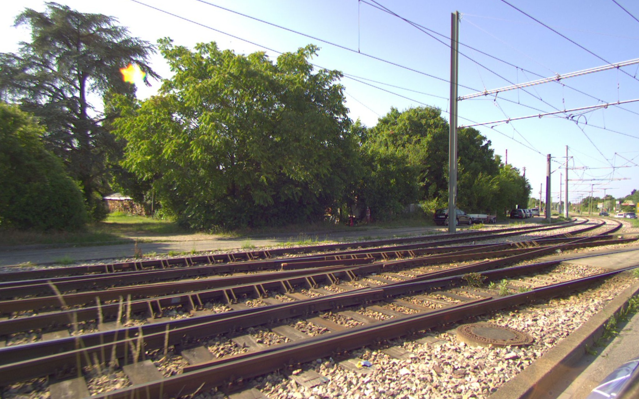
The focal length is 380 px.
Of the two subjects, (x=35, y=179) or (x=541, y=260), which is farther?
(x=35, y=179)

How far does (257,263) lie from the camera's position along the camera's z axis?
892cm

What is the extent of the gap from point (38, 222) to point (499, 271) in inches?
607

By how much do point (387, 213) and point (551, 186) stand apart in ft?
75.0

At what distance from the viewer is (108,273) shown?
706 cm

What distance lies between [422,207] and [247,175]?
2174cm

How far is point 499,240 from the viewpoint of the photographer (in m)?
17.3

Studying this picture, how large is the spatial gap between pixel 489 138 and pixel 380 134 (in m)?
12.5

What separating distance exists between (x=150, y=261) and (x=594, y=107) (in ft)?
62.0

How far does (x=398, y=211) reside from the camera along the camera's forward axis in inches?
1331

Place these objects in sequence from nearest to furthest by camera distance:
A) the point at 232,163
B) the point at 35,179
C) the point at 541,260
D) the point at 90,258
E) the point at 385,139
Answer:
the point at 90,258 → the point at 541,260 → the point at 35,179 → the point at 232,163 → the point at 385,139

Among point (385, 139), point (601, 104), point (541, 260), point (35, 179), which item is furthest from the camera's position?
point (385, 139)

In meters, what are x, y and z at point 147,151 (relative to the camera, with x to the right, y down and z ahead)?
(-8.59, -2.32, 18.46)

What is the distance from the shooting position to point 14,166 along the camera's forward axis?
42.3 feet

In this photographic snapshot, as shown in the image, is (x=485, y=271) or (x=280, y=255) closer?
(x=485, y=271)

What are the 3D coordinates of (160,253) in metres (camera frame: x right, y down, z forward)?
(-4.83, 1.56, 11.18)

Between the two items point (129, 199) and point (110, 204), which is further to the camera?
point (110, 204)

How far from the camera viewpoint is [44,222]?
1407 cm

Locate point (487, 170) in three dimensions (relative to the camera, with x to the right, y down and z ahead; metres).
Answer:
(17.47, -2.86, 40.08)

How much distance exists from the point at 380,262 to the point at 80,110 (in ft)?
79.8

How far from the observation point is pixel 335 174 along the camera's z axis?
21122mm

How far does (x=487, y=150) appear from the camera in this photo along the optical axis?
43780 mm

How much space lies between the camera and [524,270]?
31.1 feet
